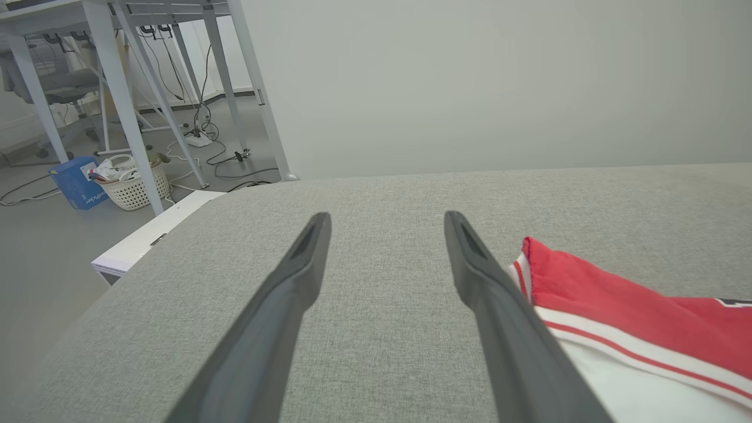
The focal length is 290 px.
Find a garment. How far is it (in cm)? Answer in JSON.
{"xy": [617, 306], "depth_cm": 19.8}
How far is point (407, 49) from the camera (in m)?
0.53
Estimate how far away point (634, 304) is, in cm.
19.5
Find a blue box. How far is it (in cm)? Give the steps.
Location: (77, 182)
Endpoints: (70, 159), (93, 206)
Apparent span = sqrt((93 - 70)^2 + (206 - 159)^2) = 52 px
Actual span ≈ 22.5 cm
Depth = focal length * actual span / apparent span = 290 * 22.5 / 52 = 125.5 cm
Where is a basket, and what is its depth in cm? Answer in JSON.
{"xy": [132, 185], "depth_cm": 113.3}
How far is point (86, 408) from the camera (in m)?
0.19
